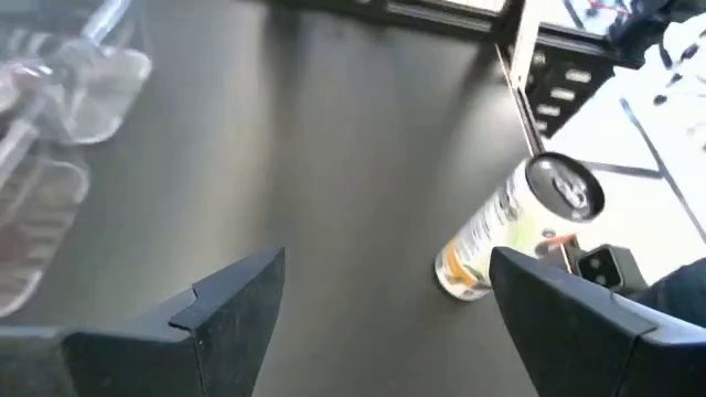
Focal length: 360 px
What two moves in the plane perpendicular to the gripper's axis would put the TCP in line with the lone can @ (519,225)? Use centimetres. right by 9.7 centimetres; down by 3.9 centimetres
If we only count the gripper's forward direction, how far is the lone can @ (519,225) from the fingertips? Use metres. approximately 0.119 metres
